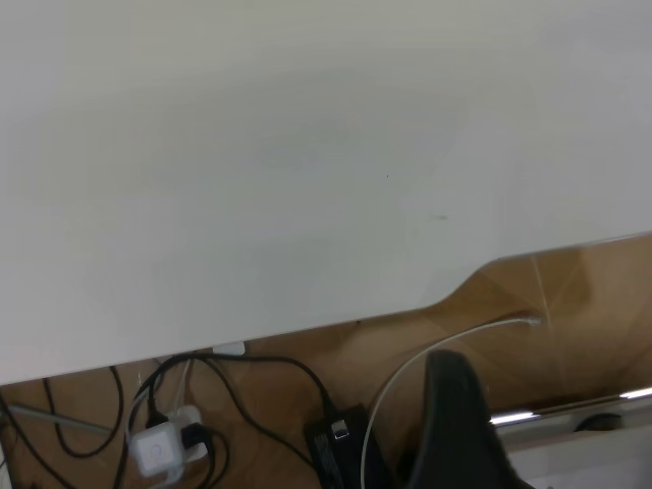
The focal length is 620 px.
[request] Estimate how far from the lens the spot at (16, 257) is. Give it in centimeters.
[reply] about 43.7 cm
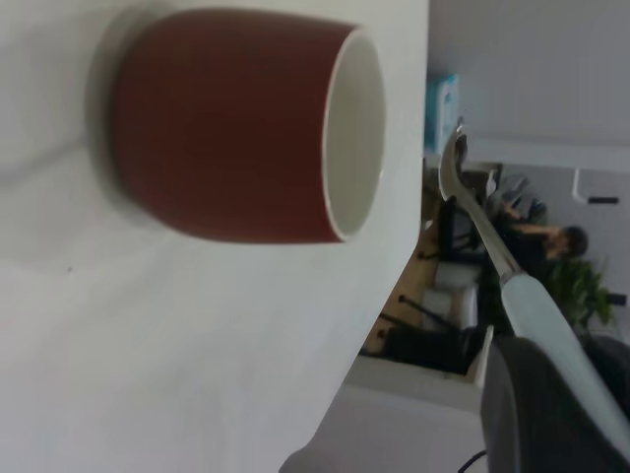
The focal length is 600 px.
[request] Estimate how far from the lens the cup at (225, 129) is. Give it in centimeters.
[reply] about 19.9 cm
